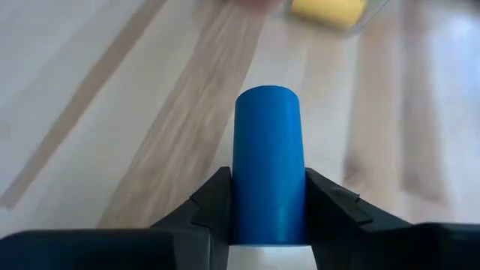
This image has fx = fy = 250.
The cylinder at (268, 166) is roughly 3 centimeters across.
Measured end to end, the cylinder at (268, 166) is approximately 6 centimeters.
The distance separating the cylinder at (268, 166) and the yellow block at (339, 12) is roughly 19 centimeters.
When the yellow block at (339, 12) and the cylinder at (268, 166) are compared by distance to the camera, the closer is the cylinder.
